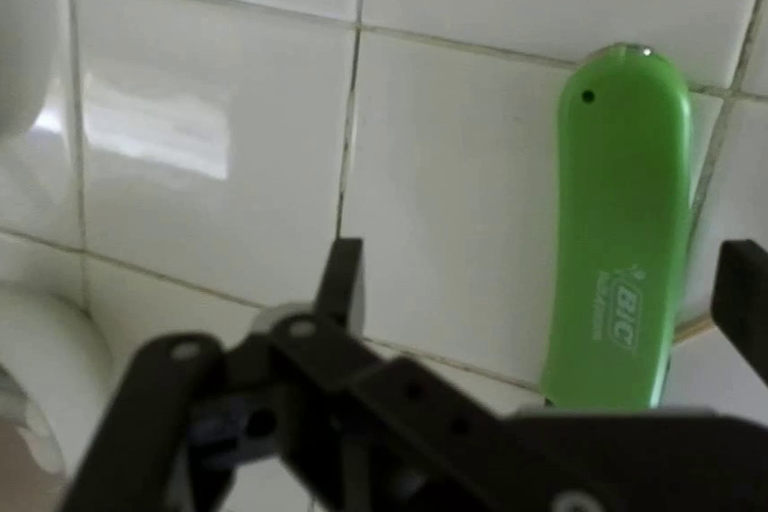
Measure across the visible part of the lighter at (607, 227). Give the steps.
Actual span ≈ 3.7 cm
Edge pixels: (555, 224), (690, 232)
Span in the image = √((690 - 555)² + (232 - 224)²) = 135 px
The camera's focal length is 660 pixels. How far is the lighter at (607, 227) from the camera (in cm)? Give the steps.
Distance = focal length · actual span / span in the image = 660 · 3.7 / 135 = 18.1 cm
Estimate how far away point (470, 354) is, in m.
0.239
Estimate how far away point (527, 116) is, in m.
0.205
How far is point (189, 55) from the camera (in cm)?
23.3
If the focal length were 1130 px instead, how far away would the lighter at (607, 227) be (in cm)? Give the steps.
Distance = focal length · actual span / span in the image = 1130 · 3.7 / 135 = 31.0 cm
